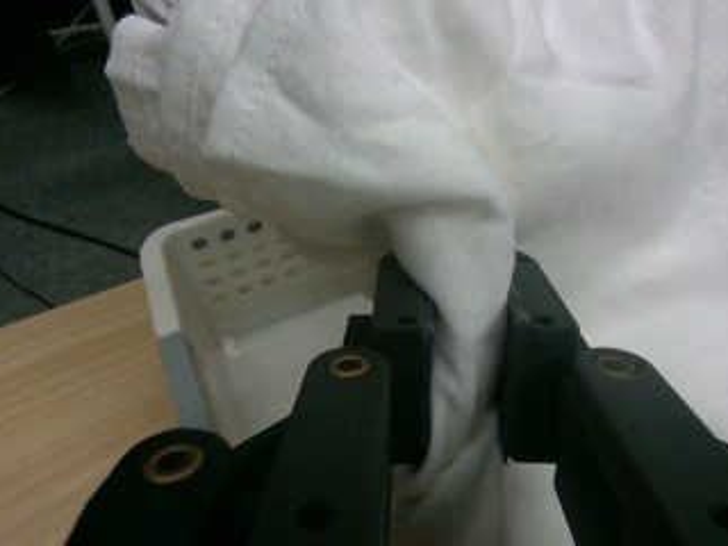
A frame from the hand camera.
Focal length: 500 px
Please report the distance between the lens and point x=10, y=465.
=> 0.271 meters
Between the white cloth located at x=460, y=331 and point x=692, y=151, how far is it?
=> 0.102 meters
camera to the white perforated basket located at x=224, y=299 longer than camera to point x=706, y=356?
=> yep
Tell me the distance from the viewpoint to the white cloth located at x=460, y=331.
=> 0.085 meters
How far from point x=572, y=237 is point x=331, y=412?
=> 0.081 meters
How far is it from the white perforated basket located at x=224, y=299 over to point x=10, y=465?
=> 0.134 meters
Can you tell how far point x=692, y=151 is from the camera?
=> 0.133 meters
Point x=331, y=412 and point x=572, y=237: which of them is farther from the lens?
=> point x=572, y=237
